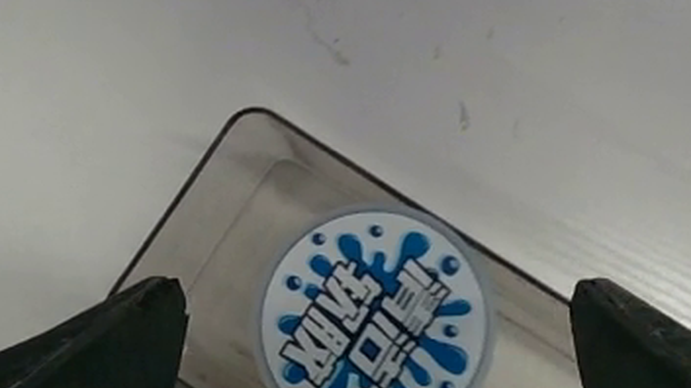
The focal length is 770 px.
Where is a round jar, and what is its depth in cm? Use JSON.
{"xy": [372, 328], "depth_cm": 19.8}
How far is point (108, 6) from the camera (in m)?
0.29
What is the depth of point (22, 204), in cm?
27.4
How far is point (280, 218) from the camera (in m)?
0.27
